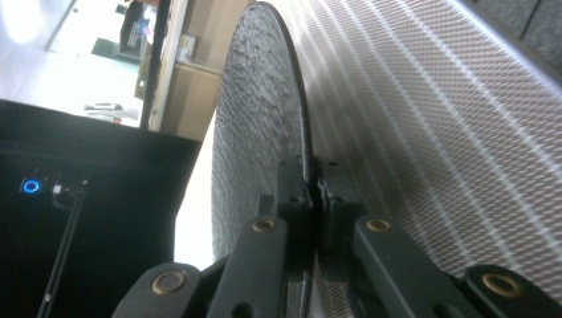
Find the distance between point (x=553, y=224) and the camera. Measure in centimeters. 8.4 cm
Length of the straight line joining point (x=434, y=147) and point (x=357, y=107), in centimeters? 6.0 cm
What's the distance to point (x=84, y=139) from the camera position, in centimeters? 134.3 cm
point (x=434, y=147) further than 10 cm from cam yes
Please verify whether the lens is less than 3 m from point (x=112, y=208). yes
